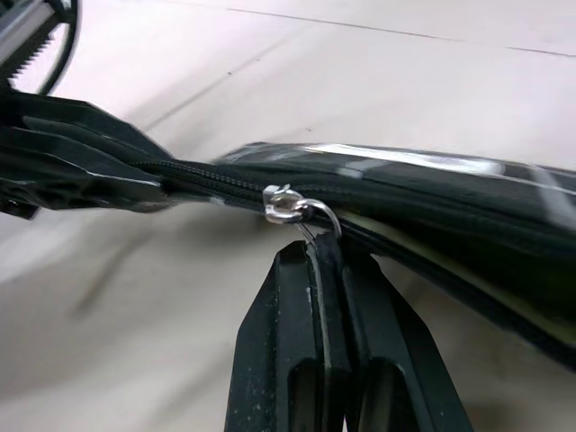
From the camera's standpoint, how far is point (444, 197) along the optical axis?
7.1cm

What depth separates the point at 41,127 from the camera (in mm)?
131

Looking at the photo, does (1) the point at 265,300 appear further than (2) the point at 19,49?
No

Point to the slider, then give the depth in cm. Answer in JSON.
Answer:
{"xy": [286, 202], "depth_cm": 8.3}

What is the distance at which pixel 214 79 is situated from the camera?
0.963ft

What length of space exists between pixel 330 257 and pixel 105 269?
0.542ft

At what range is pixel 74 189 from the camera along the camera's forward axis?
12.8 centimetres

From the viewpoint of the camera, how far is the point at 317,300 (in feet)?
0.22

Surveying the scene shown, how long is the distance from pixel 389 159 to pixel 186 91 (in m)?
0.25

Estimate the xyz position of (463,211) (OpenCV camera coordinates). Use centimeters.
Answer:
(3.5, -0.1, 6.9)

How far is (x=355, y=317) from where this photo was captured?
2.50 inches

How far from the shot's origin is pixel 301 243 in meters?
0.08

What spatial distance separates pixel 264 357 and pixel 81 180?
0.317 ft

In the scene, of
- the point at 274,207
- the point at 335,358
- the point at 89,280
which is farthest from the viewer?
the point at 89,280

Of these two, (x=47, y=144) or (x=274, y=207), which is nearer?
(x=274, y=207)

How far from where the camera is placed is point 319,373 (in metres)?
0.06

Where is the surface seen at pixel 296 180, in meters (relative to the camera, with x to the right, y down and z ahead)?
(0.003, -0.009, 0.088)

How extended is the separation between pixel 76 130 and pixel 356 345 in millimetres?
125
